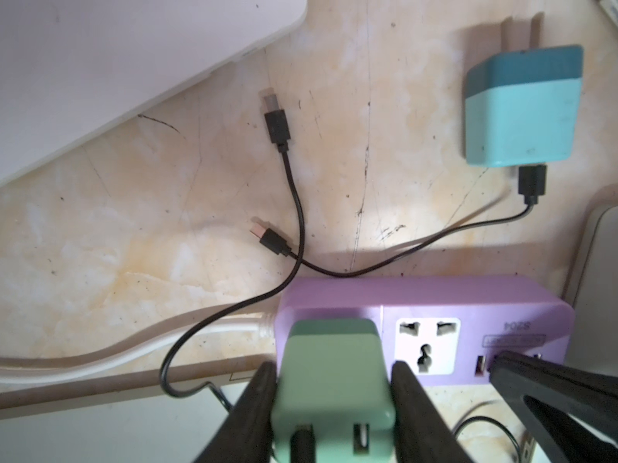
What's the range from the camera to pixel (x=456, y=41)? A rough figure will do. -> 0.12 metres
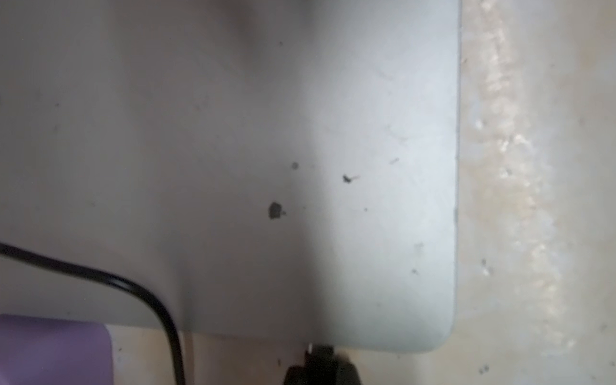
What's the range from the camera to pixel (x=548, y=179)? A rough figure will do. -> 0.08 metres
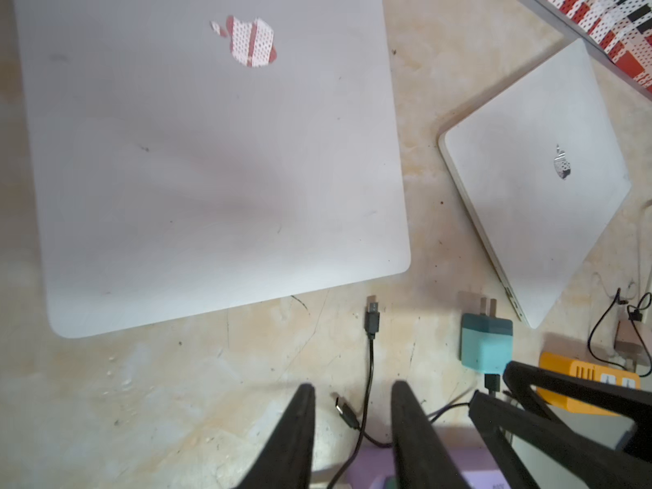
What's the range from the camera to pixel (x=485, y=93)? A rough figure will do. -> 0.28 metres
